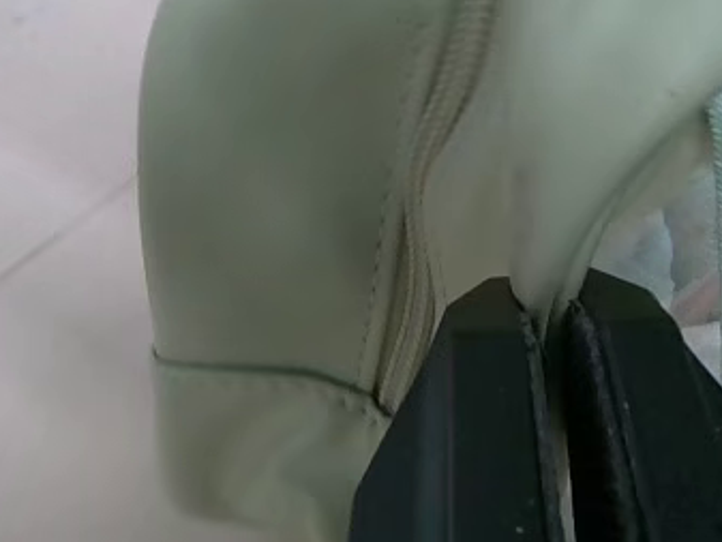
From the camera's viewpoint, the farther of pixel [712, 58] and pixel [217, 140] is pixel [217, 140].
The distance from the camera to pixel [262, 245] comes out to 0.129 meters.
Measured from the camera, pixel [16, 339] is 0.282 meters away.
Pixel [249, 339] appears at a camera distance of 0.139 meters.
The photo places pixel [675, 80] at a depth of 0.086 meters.
The z-distance from the camera to pixel [230, 356] is 0.141 meters.
Between pixel [217, 140] and pixel [249, 339], the distance is 0.034 meters.
